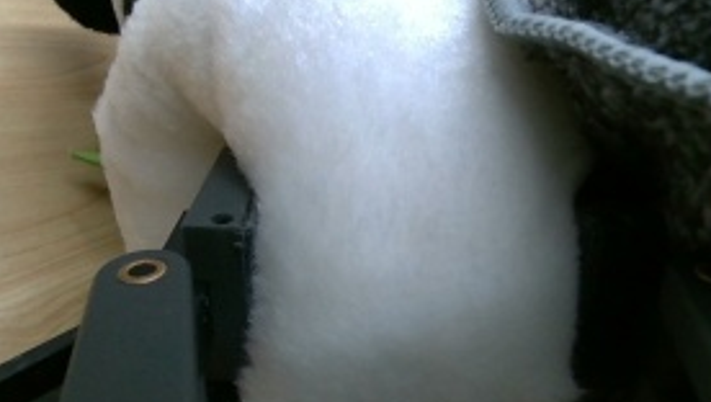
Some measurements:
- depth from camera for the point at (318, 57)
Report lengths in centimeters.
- 8.1cm, roughly.
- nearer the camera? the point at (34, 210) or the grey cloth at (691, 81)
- The grey cloth at (691, 81) is in front.
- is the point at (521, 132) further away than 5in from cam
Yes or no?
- No.
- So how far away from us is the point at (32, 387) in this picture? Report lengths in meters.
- Its depth is about 0.070m.
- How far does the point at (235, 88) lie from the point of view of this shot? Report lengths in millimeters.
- The point at (235, 88) sits about 83mm away.
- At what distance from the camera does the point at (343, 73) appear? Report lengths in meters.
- Roughly 0.081m.
